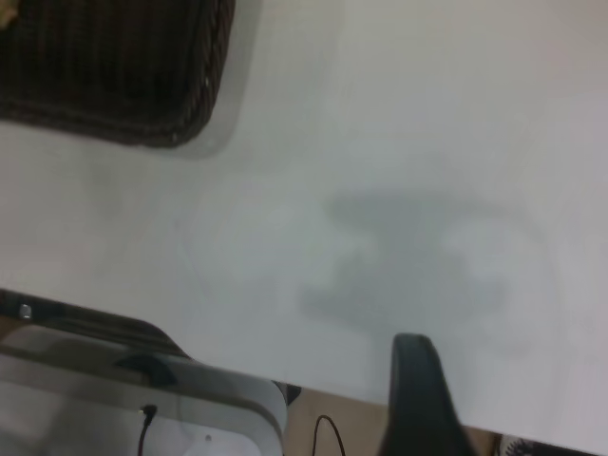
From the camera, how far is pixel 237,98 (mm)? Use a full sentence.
Pixel 237,98 has a depth from the camera of 471 millimeters.

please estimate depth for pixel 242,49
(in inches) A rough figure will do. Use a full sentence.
Pixel 242,49 appears at a camera distance of 18 inches.

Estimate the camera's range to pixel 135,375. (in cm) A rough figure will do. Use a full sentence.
Measured from the camera, pixel 135,375 is 86 centimeters away.

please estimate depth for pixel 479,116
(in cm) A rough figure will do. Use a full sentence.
In camera coordinates, pixel 479,116 has a depth of 47 centimeters.

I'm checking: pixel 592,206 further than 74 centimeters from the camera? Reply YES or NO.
NO

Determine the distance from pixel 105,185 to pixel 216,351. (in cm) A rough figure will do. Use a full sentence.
The actual distance between pixel 105,185 and pixel 216,351 is close to 16 centimeters.

